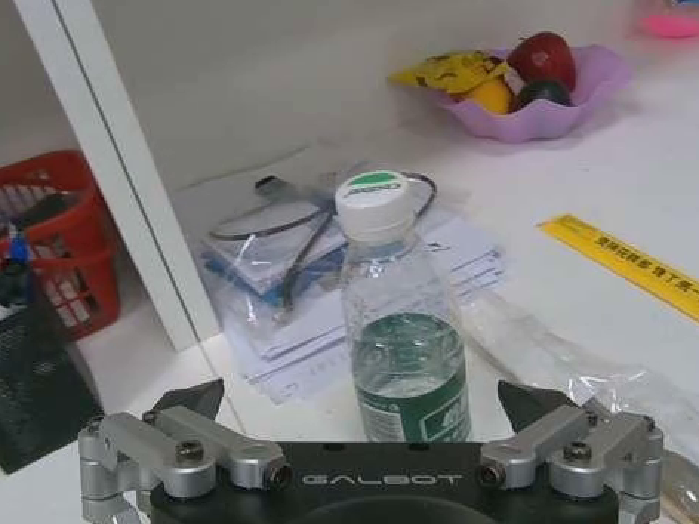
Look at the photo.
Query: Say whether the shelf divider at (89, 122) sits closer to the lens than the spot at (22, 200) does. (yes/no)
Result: Yes.
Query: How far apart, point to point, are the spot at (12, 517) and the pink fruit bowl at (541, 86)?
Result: Roughly 60.3 centimetres.
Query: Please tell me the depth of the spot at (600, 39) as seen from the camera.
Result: Roughly 85.1 centimetres.
